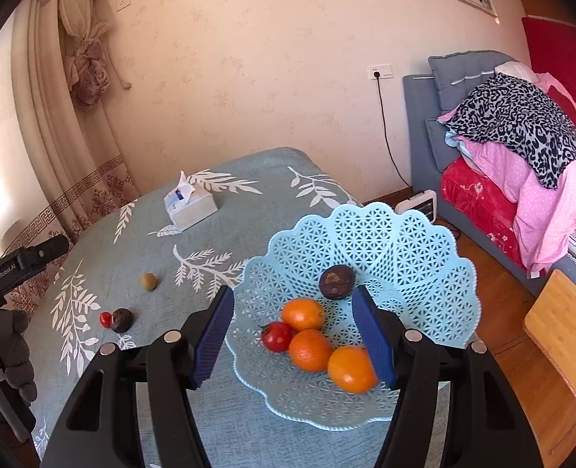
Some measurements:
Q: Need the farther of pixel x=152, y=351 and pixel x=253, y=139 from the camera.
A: pixel x=253, y=139
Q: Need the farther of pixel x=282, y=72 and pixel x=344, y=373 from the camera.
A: pixel x=282, y=72
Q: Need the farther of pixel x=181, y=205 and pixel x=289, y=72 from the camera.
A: pixel x=289, y=72
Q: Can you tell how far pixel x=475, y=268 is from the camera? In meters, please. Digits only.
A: 0.941
